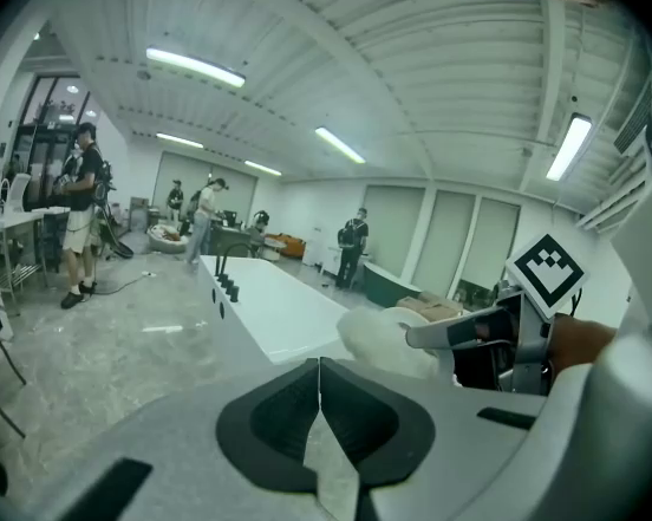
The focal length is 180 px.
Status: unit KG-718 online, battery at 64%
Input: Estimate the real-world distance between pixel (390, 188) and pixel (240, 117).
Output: It comes to 3.6 meters.
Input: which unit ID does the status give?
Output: KG-718
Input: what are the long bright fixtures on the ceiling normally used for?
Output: They are used to light up the room.
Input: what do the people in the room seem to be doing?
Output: Working at separate stations, some wearing backpacks
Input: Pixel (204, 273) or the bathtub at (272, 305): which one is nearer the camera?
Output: That would be the bathtub at (272, 305).
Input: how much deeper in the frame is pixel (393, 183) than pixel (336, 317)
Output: The gap is 2.9 meters.
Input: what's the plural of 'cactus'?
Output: Cacti (or cactuses)
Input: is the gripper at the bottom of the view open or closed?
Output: Closed, tips together
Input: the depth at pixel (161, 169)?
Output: Somewhere near 4.0 meters.
